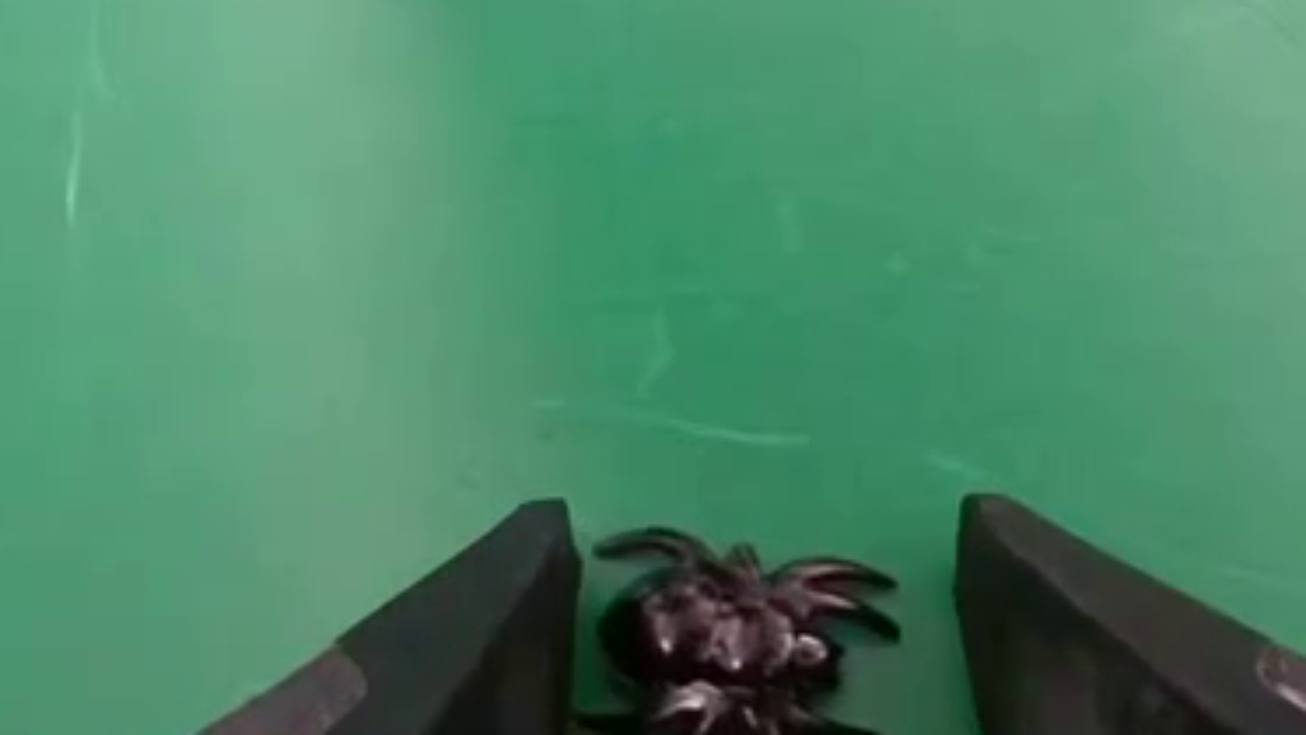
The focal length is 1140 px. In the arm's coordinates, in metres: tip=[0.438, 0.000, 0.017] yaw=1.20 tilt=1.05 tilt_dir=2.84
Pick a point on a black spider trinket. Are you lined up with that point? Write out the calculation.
Black spider trinket: pixel (730, 663)
Going straight down, the gripper lands at: (763, 558)
Gap right in the image ≈ -0.003 m
Gap up in the image ≈ -0.011 m
Image right, in the arm's axes = (cos(yaw), sin(yaw)) = (cos(1.20), sin(1.20)) = (0.362, 0.932)
Image up, in the arm's axes = (-sin(yaw), cos(yaw)) = (-0.932, 0.362)
Move = gap right * image right + gap up * image up = -0.003 * (0.362, 0.932) + (-0.011) * (-0.932, 0.362) = (0.009, -0.007) m
Target = tip + move = (0.438, 0.000) + (0.009, -0.007) = (0.447, -0.007) m
Distance to move = sqrt(0.009^2 + (-0.007)^2) = 0.011 m
Lined up (within 0.02 m)? 0.011 < 0.02, so yes
